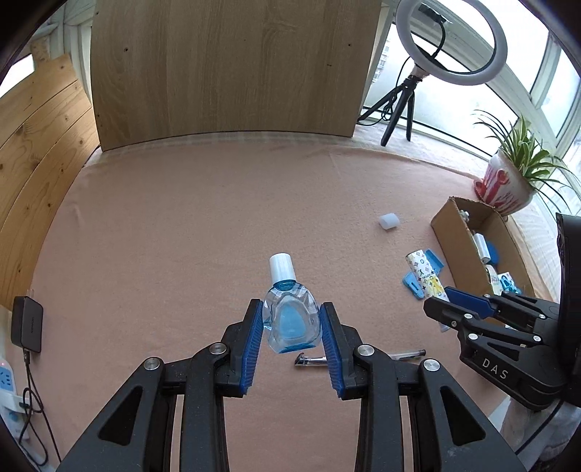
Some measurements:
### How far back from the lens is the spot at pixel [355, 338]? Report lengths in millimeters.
89 mm

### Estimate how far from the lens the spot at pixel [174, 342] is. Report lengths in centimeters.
17.8 cm

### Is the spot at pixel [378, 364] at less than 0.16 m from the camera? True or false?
True

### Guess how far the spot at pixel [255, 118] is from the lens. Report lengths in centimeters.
37.3 cm

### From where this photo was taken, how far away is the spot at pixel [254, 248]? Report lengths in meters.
0.249 m

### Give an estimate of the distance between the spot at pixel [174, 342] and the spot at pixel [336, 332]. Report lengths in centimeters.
16.6 cm

